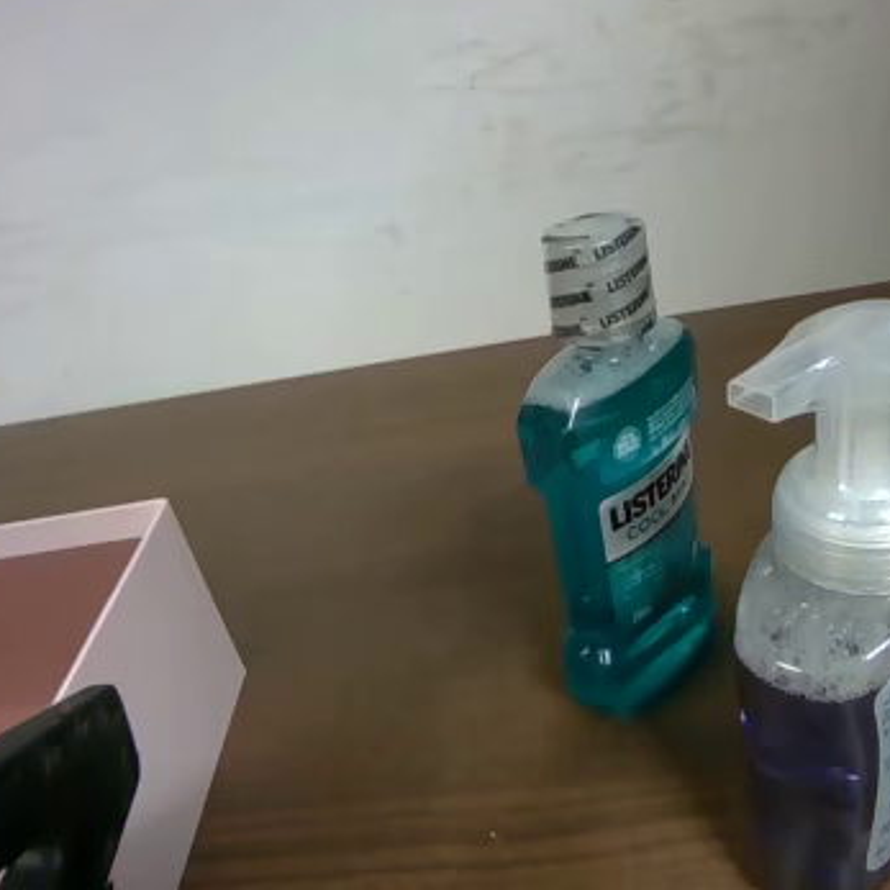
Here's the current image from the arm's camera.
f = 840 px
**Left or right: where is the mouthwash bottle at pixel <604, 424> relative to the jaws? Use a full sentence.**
In this image, the mouthwash bottle at pixel <604, 424> sits on the gripper's right.

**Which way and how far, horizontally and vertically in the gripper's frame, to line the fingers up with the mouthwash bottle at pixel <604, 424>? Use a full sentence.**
The in-plane displacement from the gripper axis to the mouthwash bottle at pixel <604, 424> amounts to 2.1 cm right and 3.3 cm down.

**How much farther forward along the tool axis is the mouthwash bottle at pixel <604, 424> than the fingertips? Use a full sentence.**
The axial distance from the jaws to the mouthwash bottle at pixel <604, 424> is 15.7 cm.

